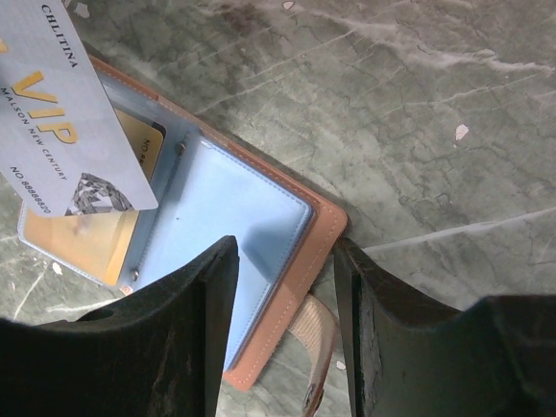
Input: find the forward offset of the pale bluish-white VIP credit card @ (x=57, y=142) from the fingertips along the approach axis
I need it in cm. Just the number.
Output: 1.6
Input: What's the lateral misalignment of the pale bluish-white VIP credit card relative to the jaws in cm? Just the number. Positive means right.
Output: -8.2
